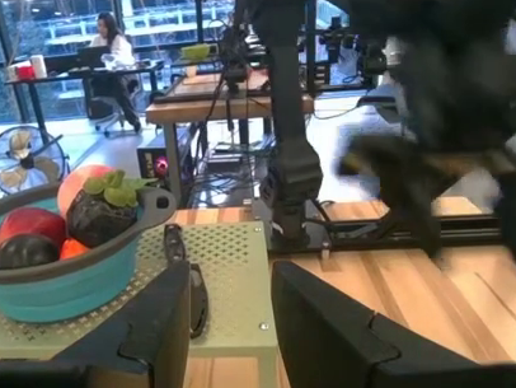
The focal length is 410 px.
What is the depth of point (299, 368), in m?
0.085
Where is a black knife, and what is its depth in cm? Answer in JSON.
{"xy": [173, 232], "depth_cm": 48.9}
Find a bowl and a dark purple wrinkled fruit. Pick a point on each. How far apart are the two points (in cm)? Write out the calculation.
Bowl: at (46, 293), depth ≈ 33.6 cm
Dark purple wrinkled fruit: at (99, 220), depth ≈ 34.3 cm
Gap in the image plane ≈ 7.3 cm
Depth gap = 34.3 − 33.6 = 0.7 cm
Straight-line distance = √(gap in the image plane² + depth gap²) = √(7.3² + 0.7²) = 7.3 cm
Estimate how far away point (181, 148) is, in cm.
213.7
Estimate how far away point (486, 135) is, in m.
0.291
